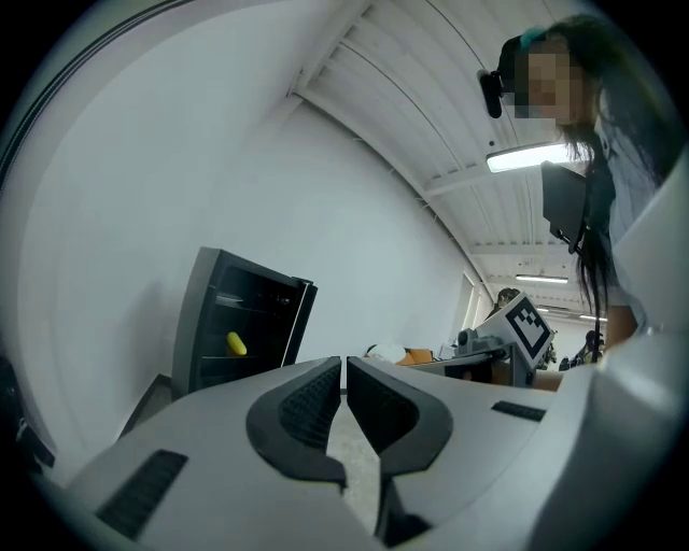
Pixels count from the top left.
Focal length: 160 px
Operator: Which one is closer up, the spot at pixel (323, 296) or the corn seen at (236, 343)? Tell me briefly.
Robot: Looks like the corn seen at (236, 343).
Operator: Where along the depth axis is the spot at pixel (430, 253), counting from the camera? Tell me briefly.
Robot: Somewhere near 2.29 m.
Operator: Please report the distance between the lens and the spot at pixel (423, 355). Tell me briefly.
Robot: It's 2.04 m away.
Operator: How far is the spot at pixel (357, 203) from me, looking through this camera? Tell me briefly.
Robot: Around 1.58 m.
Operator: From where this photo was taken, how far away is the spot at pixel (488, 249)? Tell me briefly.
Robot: About 2.58 m.
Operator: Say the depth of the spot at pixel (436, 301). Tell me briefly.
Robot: Close to 2.44 m.
